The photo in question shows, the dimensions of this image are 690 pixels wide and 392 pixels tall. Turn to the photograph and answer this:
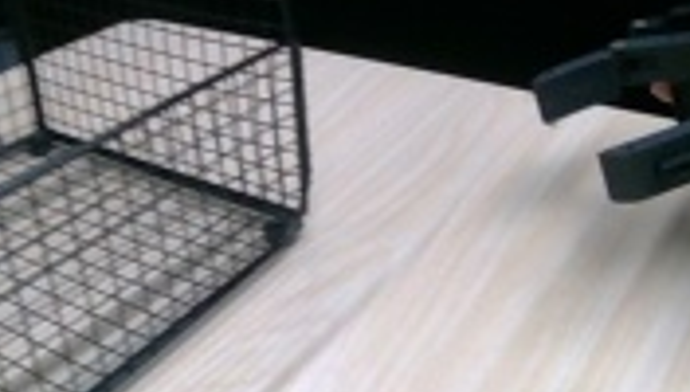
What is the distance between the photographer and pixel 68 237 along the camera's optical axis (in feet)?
1.39

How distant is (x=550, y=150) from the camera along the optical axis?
19.85 inches

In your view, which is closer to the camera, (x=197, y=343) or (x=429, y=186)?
(x=197, y=343)

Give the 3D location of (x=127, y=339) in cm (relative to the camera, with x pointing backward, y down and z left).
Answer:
(-35.7, 6.0, 9.3)

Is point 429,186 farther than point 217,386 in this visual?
Yes

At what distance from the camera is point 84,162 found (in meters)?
0.49

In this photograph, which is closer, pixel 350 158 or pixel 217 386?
pixel 217 386

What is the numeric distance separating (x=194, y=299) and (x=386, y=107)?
0.23 meters

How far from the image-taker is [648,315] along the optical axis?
37.4 cm

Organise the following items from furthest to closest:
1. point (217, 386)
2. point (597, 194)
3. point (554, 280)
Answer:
point (597, 194), point (554, 280), point (217, 386)

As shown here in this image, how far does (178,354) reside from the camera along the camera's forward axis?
35.1 centimetres

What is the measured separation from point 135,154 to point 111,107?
7.9 centimetres

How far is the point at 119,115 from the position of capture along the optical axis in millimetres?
558

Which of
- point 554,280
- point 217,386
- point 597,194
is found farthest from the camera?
point 597,194

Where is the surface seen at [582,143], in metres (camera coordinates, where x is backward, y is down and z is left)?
(-0.514, -0.032, -0.137)

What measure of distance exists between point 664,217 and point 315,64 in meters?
0.28

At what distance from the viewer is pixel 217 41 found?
0.68 metres

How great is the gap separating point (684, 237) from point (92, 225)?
292 mm

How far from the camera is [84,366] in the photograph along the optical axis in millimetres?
341

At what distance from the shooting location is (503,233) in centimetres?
43.0

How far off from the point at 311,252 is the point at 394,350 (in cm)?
8.0

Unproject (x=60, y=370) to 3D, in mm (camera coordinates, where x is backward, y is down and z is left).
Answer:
(-340, 70, 116)

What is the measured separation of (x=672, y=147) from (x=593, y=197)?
0.402 feet
